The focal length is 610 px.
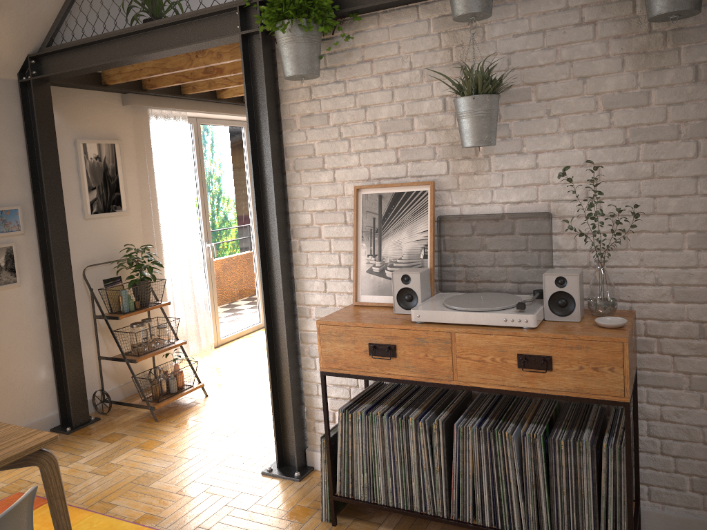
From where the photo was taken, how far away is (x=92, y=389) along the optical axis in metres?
4.51

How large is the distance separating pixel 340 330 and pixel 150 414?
237 centimetres

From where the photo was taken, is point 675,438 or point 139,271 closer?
point 675,438

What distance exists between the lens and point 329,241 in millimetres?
3156

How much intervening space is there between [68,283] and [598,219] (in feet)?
11.2

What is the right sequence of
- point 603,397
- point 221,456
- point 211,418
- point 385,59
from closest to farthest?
point 603,397, point 385,59, point 221,456, point 211,418

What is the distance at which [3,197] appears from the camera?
3.94m

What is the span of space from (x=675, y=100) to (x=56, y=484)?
8.81ft

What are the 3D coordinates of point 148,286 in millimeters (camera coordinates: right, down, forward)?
(-1512, 351, 4502)

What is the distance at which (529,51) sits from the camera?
8.48 feet

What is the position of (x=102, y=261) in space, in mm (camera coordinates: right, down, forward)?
(-1889, 172, 4605)

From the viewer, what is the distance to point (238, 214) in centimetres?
640

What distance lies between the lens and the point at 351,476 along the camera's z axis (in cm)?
275

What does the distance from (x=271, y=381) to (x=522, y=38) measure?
213cm

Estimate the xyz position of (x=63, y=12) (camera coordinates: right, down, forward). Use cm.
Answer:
(-180, -141, 380)

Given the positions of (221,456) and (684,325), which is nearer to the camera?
(684,325)

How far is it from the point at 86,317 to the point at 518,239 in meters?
3.27

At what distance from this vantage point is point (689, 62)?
2320mm

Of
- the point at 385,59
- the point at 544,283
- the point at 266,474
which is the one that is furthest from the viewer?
the point at 266,474

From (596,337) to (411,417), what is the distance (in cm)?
84

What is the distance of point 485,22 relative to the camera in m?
2.66

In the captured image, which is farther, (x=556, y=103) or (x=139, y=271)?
(x=139, y=271)

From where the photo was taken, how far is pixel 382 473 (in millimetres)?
2667
